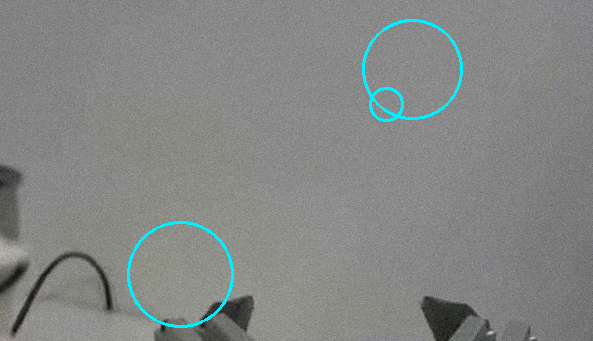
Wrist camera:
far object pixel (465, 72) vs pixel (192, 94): Pixel (192, 94).
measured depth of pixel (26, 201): 638 mm.
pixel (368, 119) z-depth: 520 mm.
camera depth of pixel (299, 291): 556 mm.
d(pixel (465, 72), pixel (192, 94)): 325 mm.
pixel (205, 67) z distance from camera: 563 mm.
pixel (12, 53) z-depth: 627 mm.
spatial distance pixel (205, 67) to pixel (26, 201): 323 mm.
